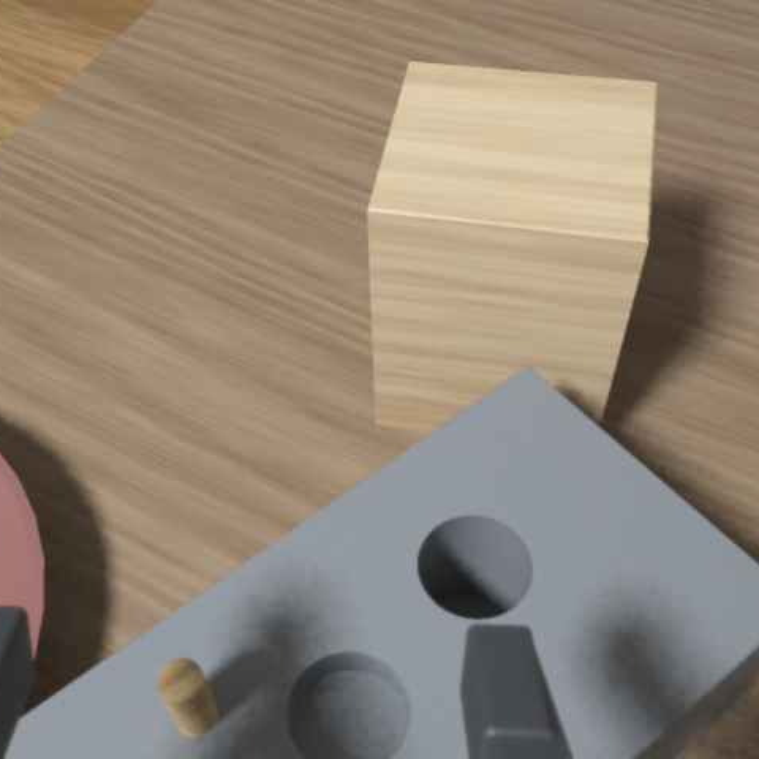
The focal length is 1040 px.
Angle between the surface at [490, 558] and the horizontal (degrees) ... 90 degrees
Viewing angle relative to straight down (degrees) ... 37 degrees
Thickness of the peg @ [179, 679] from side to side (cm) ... 0.9 cm
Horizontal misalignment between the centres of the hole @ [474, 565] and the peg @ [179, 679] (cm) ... 6.5 cm
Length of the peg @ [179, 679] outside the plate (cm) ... 1.9 cm
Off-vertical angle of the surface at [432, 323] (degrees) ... 0 degrees
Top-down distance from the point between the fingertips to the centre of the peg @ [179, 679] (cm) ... 2.2 cm
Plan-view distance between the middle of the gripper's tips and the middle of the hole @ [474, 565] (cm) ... 5.8 cm
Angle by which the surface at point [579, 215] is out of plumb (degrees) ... 90 degrees
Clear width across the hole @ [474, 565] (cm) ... 2.5 cm
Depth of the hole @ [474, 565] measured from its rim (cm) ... 4.1 cm
